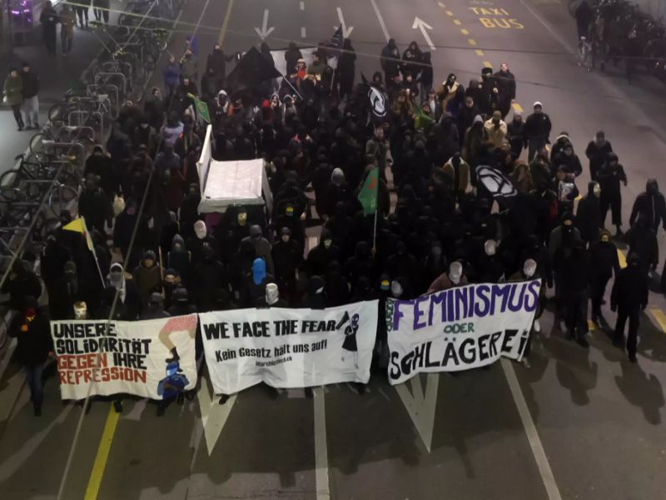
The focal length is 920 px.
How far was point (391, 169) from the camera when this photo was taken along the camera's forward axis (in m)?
16.5

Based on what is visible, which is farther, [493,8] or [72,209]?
[493,8]

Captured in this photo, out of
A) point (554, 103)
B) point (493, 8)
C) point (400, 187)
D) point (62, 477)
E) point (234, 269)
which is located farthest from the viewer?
point (493, 8)

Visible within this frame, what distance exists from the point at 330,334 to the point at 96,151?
6.29m

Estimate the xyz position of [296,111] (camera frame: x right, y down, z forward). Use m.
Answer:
(-0.67, -2.57, 17.11)

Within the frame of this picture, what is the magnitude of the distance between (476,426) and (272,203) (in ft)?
17.9

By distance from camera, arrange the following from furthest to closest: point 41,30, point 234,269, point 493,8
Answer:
point 493,8 → point 41,30 → point 234,269

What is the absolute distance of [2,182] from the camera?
622 inches

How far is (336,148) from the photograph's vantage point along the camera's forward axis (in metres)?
15.3

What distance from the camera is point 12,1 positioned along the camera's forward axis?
26123 millimetres

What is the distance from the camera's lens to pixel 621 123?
21631 millimetres

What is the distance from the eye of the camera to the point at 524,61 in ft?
88.1

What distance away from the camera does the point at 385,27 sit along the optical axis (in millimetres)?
30557

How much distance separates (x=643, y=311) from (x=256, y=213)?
5.57 metres

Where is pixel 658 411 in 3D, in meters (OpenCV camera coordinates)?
(3.74, 1.85, 10.62)

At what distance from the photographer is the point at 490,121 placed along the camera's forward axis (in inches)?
643

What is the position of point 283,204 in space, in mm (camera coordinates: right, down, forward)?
(-717, -657, 13348)

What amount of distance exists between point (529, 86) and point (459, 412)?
15545mm

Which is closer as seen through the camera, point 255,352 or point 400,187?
point 255,352

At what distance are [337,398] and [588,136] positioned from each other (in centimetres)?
1219

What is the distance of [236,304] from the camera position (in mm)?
12071

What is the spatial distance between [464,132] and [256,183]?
17.4ft
